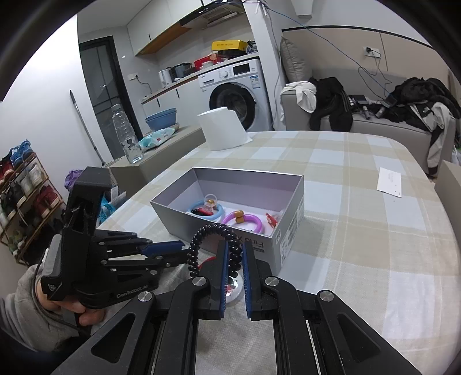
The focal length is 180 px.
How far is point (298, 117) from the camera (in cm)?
101.5
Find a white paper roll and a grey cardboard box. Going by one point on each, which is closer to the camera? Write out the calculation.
White paper roll: at (223, 129), depth ≈ 48.7 cm
Grey cardboard box: at (264, 191), depth ≈ 23.6 cm
Depths: 23.6 < 48.7
Answer: grey cardboard box
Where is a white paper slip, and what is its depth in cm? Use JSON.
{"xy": [388, 181], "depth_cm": 22.8}
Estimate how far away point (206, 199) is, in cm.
31.1
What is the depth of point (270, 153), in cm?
41.8
